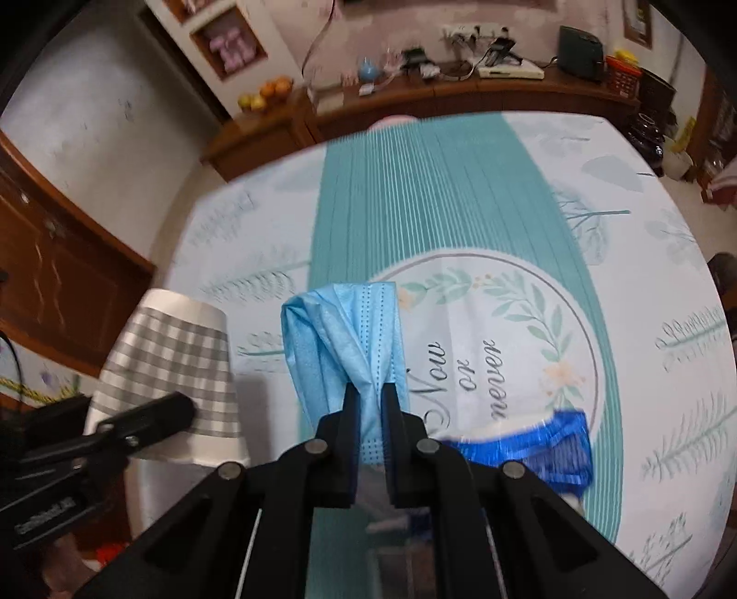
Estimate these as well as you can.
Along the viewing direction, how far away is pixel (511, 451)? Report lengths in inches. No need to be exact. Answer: 4
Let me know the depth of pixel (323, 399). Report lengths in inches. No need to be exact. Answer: 5
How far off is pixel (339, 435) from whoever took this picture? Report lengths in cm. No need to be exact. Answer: 9
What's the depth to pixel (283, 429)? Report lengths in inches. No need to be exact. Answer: 8
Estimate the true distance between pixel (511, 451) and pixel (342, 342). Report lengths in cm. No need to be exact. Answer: 10
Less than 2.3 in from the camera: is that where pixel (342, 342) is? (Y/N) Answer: N
